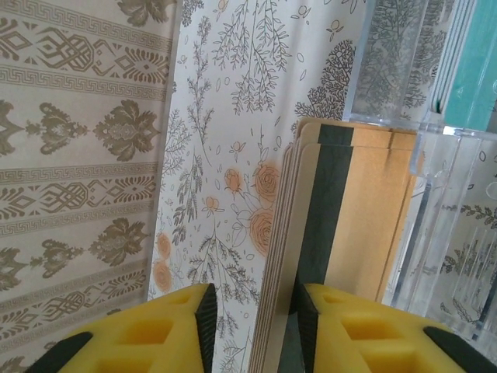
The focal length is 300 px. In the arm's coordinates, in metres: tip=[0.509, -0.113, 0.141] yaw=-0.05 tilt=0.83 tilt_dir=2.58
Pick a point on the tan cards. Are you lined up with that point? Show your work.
Tan cards: pixel (350, 226)
Where the gripper would land if it went straight down: (263, 294)
Gap right in the picture: about 0.020 m
Gap up in the picture: about 0.021 m
Picture right, in the arm's axes = (cos(yaw), sin(yaw)) = (cos(-0.05), sin(-0.05)) = (0.999, -0.050)
Picture up, in the arm's axes = (-sin(yaw), cos(yaw)) = (0.050, 0.999)
Move = gap right * picture right + gap up * picture up = 0.020 * (0.999, -0.050) + 0.021 * (0.050, 0.999) = (0.021, 0.020) m
New position = tip + move = (0.509, -0.113) + (0.021, 0.020) = (0.530, -0.093) m
Distance to move = sqrt(0.021^2 + 0.020^2) = 0.029 m
Lined up (within 0.02 m)? 0.029 >= 0.02, so no
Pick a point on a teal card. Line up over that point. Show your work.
Teal card: pixel (474, 69)
Where the gripper would land if it went straight down: (263, 294)
Gap right in the picture: about 0.049 m
Gap up in the picture: about 0.064 m
Picture right, in the arm's axes = (cos(yaw), sin(yaw)) = (cos(-0.05), sin(-0.05)) = (0.999, -0.050)
Picture up, in the arm's axes = (-sin(yaw), cos(yaw)) = (0.050, 0.999)
Move = gap right * picture right + gap up * picture up = 0.049 * (0.999, -0.050) + 0.064 * (0.050, 0.999) = (0.052, 0.061) m
New position = tip + move = (0.509, -0.113) + (0.052, 0.061) = (0.561, -0.052) m
Distance to move = sqrt(0.052^2 + 0.061^2) = 0.080 m
Lined up already (within 0.02 m)? 0.080 >= 0.02, so no
